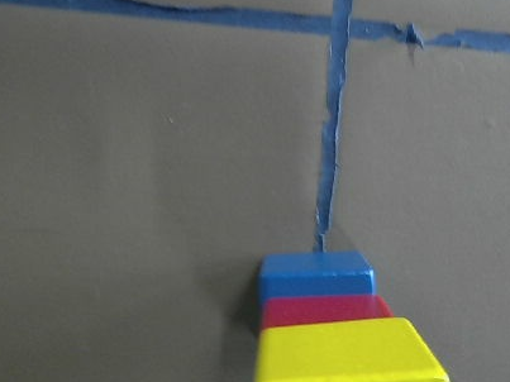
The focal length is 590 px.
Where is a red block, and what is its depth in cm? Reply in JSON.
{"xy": [300, 310], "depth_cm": 22.4}
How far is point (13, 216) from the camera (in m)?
0.293
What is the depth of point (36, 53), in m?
0.293
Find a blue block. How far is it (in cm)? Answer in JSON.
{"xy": [310, 273], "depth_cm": 25.0}
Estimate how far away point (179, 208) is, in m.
0.298
